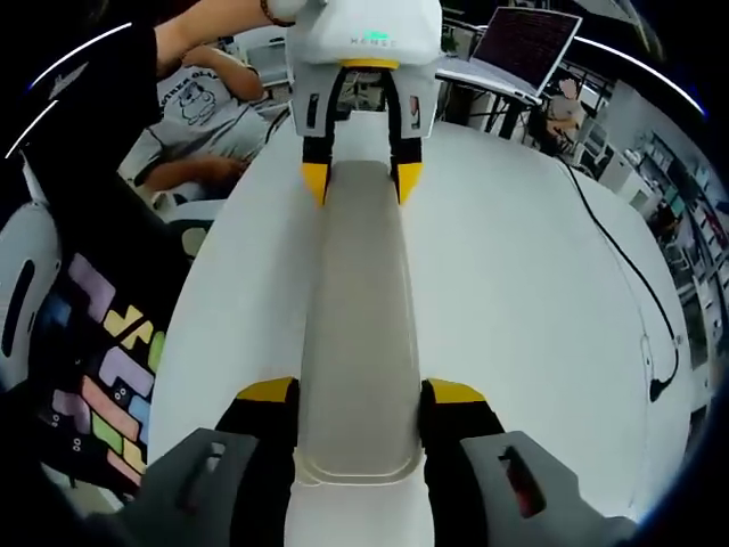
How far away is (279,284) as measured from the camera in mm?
176

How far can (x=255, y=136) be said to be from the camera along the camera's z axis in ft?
1.812

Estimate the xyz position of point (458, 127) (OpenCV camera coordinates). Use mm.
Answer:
(188, -284, 378)

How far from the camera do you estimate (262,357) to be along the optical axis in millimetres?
145

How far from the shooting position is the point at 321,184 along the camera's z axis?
0.185 metres

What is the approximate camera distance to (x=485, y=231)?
218 mm

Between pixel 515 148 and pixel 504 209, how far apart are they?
252 millimetres

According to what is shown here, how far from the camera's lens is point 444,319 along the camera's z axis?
0.167m

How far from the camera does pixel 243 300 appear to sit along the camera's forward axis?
0.166m

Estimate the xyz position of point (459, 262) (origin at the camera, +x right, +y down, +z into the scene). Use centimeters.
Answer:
(8.4, -0.9, 19.6)

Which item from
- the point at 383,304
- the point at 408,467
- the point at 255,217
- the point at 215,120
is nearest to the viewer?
the point at 408,467

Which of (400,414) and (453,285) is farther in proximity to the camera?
(453,285)

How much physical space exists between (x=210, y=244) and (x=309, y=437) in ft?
0.625

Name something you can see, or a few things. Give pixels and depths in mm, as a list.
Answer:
- white table (512, 262): 200 mm

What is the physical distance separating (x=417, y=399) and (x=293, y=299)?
0.369 ft

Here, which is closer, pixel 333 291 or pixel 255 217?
pixel 333 291

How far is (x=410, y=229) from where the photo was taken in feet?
0.697

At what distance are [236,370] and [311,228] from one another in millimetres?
133
